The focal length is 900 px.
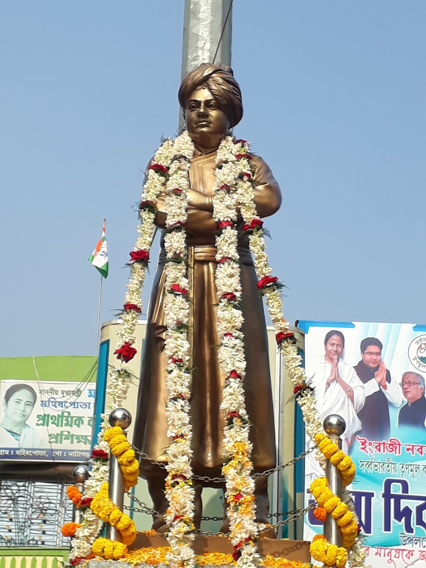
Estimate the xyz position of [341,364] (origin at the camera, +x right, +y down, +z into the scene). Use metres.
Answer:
(2.15, 1.34, 15.03)

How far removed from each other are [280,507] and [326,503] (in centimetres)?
550

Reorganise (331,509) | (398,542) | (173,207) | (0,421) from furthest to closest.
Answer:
(0,421)
(398,542)
(173,207)
(331,509)

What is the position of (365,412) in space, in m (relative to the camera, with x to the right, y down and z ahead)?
(2.54, 2.14, 14.93)

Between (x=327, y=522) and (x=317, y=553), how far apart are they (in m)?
0.27

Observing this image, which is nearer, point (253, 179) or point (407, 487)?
point (253, 179)

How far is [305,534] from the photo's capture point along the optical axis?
43.3 ft

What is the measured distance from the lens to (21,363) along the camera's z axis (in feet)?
67.7

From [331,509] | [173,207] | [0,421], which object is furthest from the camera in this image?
[0,421]

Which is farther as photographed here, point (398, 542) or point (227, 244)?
point (398, 542)

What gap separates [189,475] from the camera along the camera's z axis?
5.59 metres

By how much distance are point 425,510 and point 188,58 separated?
9.22 m

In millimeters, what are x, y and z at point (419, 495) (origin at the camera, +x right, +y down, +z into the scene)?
(3282, 3370, 14312)

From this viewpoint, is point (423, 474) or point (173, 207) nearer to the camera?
point (173, 207)

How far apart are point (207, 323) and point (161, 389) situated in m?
0.59

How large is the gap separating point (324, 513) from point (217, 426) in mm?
989

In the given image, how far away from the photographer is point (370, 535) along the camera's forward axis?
13.9 m

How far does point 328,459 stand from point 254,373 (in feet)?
3.09

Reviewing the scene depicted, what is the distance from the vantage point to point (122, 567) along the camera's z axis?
17.0ft

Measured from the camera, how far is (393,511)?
14117mm

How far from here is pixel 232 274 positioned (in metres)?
6.24

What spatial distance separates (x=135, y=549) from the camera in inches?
215

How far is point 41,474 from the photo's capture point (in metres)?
20.3
